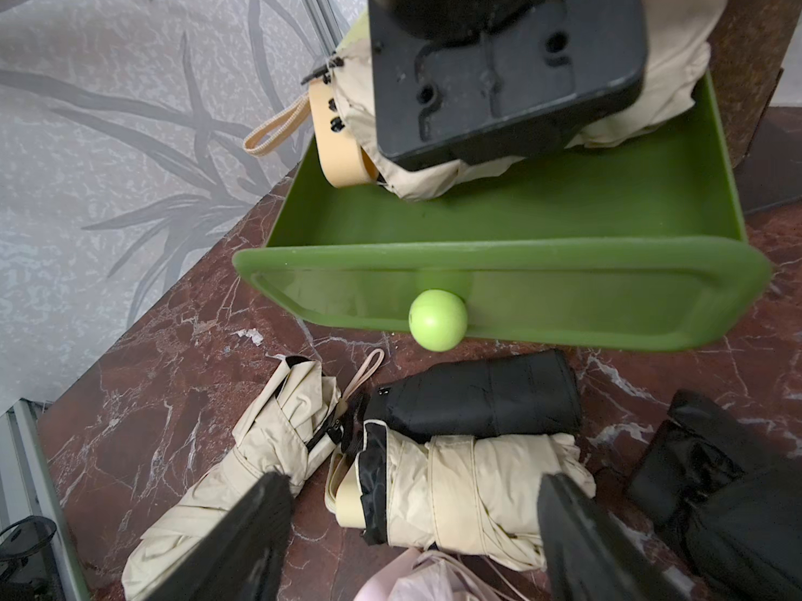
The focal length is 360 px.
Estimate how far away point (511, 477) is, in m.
0.212
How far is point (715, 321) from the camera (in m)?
0.114
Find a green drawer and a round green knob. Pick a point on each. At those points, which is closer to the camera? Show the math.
Green drawer: at (595, 248), depth ≈ 10.3 cm
Round green knob: at (436, 309), depth ≈ 14.1 cm
Comparison: 10.3 < 14.1
Closer to the camera: green drawer
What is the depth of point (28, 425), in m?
0.472
